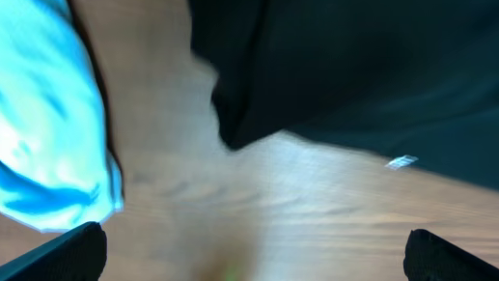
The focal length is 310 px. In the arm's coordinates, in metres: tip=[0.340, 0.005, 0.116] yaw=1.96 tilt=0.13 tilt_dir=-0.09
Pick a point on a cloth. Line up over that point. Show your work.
Cloth: pixel (30, 158)
Going straight down, the gripper lands at: (269, 76)
Error right in the picture ~ -0.166 m
Error up in the picture ~ -0.057 m
Picture right, in the arm's axes = (cos(yaw), sin(yaw)) = (cos(1.96), sin(1.96)) = (-0.379, 0.925)
Picture up, in the arm's axes = (-sin(yaw), cos(yaw)) = (-0.925, -0.379)
Move = error right * picture right + error up * picture up = -0.166 * (-0.379, 0.925) + (-0.057) * (-0.925, -0.379) = (0.116, -0.132) m
New position = tip + move = (0.340, 0.005) + (0.116, -0.132) = (0.456, -0.127) m
Distance to move = sqrt(0.116**2 + (-0.132)**2) = 0.176 m
Lined up to begin with (within 0.02 m)? 0.176 >= 0.02, so no
